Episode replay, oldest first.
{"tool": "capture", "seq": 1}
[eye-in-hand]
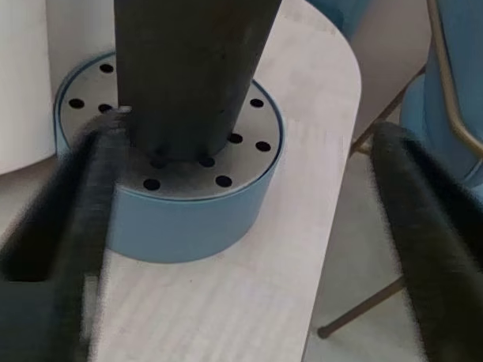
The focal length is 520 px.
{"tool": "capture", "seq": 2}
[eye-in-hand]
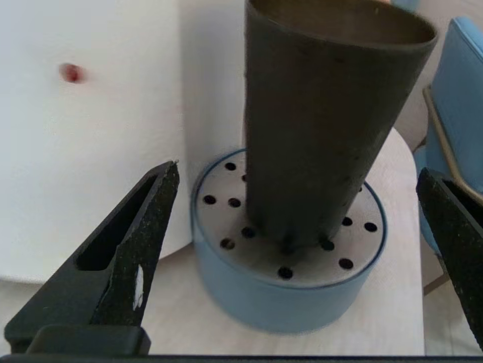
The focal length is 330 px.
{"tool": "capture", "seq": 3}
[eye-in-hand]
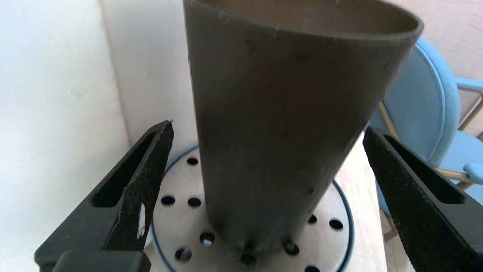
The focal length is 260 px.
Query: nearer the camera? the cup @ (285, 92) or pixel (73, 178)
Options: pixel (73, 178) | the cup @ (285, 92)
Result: the cup @ (285, 92)
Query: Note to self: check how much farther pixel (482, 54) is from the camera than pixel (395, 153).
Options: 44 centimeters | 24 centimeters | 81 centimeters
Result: 81 centimeters
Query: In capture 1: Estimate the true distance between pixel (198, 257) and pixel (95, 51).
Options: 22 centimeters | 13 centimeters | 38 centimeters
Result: 13 centimeters
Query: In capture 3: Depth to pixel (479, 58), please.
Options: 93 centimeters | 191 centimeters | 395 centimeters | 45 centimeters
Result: 93 centimeters
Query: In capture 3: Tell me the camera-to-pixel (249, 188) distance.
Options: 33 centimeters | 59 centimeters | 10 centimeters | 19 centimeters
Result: 10 centimeters
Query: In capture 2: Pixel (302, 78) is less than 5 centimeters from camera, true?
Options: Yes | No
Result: No
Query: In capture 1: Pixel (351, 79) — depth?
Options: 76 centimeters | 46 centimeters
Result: 46 centimeters
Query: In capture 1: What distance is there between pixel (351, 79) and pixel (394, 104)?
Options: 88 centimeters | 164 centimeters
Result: 88 centimeters
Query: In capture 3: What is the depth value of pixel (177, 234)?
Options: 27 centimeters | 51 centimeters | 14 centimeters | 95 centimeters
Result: 14 centimeters
